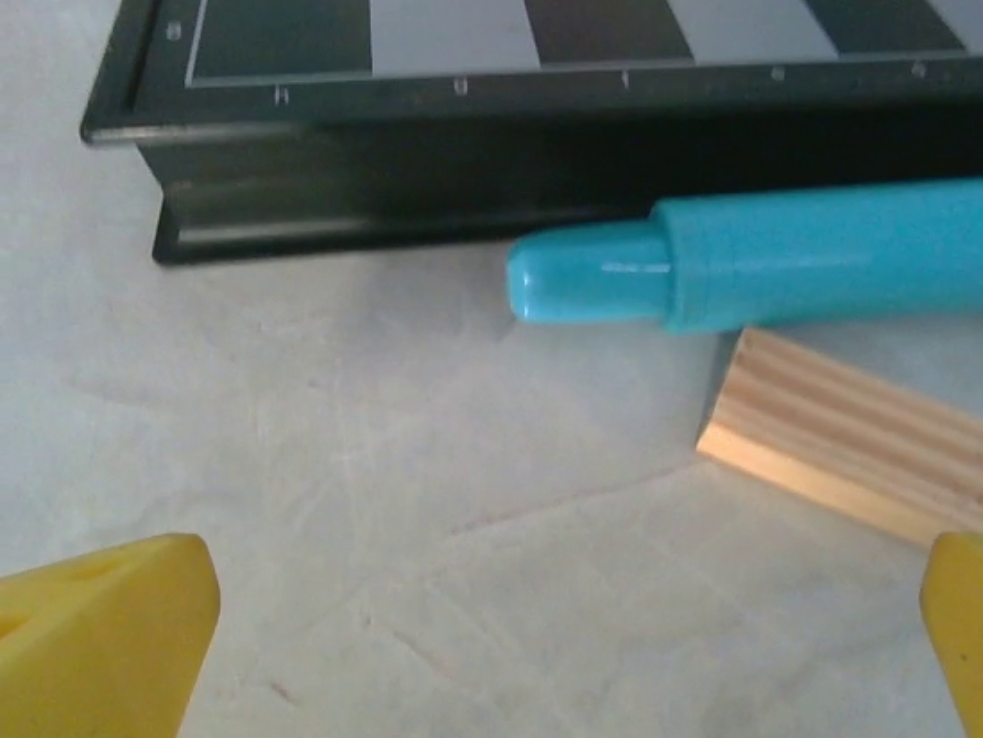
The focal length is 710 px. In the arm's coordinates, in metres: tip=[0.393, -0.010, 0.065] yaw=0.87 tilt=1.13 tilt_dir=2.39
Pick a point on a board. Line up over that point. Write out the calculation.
Board: at (312, 2)
Going straight down, the gripper lands at: (541, 661)
Gap right in the image ~ -0.063 m
Gap up in the image ~ 0.142 m
Image right, in the arm's axes = (cos(yaw), sin(yaw)) = (cos(0.87), sin(0.87)) = (0.645, 0.764)
Image up, in the arm's axes = (-sin(yaw), cos(yaw)) = (-0.764, 0.645)
Move = gap right * image right + gap up * image up = -0.063 * (0.645, 0.764) + 0.142 * (-0.764, 0.645) = (-0.149, 0.043) m
Goal = tip + move = (0.393, -0.010) + (-0.149, 0.043) = (0.244, 0.033) m
Length of the move = sqrt((-0.149)**2 + 0.043**2) = 0.155 m
Already lined up (within 0.02 m)? 0.155 >= 0.02, so no
